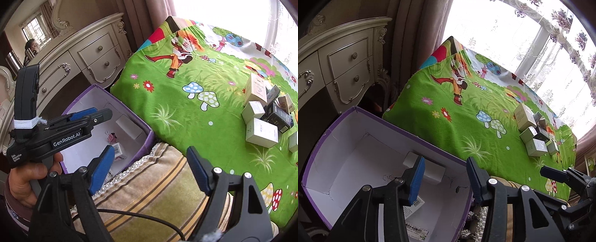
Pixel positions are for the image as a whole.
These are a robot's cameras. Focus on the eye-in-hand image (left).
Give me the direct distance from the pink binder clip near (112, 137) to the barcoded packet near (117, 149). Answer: 6.6 centimetres
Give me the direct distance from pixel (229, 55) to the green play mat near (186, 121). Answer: 38.8 centimetres
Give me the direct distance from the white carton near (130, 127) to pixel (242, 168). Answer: 28.7 centimetres
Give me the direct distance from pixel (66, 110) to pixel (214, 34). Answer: 74.8 centimetres
